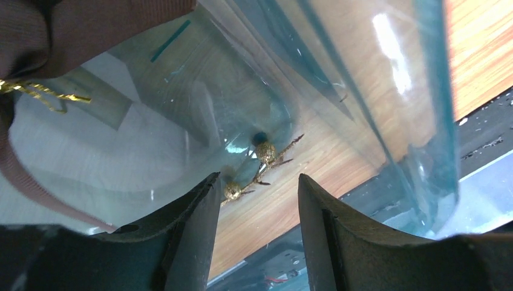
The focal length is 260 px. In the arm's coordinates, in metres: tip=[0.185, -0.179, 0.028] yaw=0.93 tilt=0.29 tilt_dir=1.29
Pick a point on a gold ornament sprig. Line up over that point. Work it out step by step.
Gold ornament sprig: pixel (27, 87)
Where the gripper would land: (248, 149)
Gap right in the image ≈ -0.086 m
Gap up in the image ≈ 0.064 m
Image right, in the arm's axes = (cos(yaw), sin(yaw)) = (cos(0.93), sin(0.93)) = (0.598, 0.802)
Image up, in the arm's axes = (-sin(yaw), cos(yaw)) = (-0.802, 0.598)
Move = gap right * image right + gap up * image up = -0.086 * (0.598, 0.802) + 0.064 * (-0.802, 0.598) = (-0.103, -0.031) m
New position = tip + move = (0.185, -0.179) + (-0.103, -0.031) = (0.082, -0.210) m
Length of the move = sqrt((-0.103)^2 + (-0.031)^2) = 0.108 m
Already lined up (within 0.02 m)? 0.108 >= 0.02, so no
